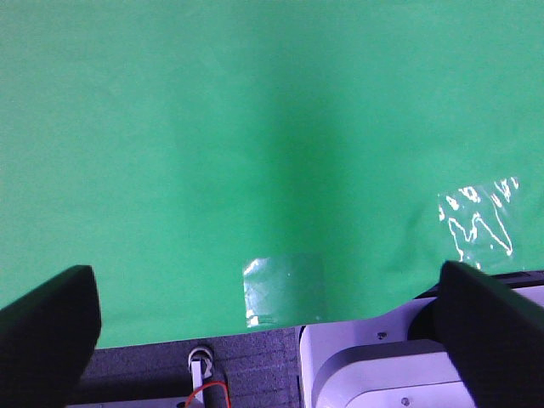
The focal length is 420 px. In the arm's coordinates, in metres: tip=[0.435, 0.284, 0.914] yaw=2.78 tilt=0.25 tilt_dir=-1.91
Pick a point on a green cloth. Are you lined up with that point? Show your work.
Green cloth: pixel (185, 140)
Spot straight below the gripper: (266, 196)
Offset right in the picture ≈ -0.061 m
Offset up in the picture ≈ 0.041 m
Picture right, in the arm's axes = (cos(yaw), sin(yaw)) = (cos(2.78), sin(2.78)) = (-0.935, 0.354)
Picture up, in the arm's axes = (-sin(yaw), cos(yaw)) = (-0.354, -0.935)
Move = offset right × picture right + offset up × picture up = -0.061 × (-0.935, 0.354) + 0.041 × (-0.354, -0.935) = (0.043, -0.060) m
New position = tip + move = (0.435, 0.284) + (0.043, -0.060) = (0.478, 0.224) m
Distance to move = √(0.043² + (-0.060)²) = 0.074 m
Lined up (within 0.02 m)? 0.074 ≥ 0.02, so no
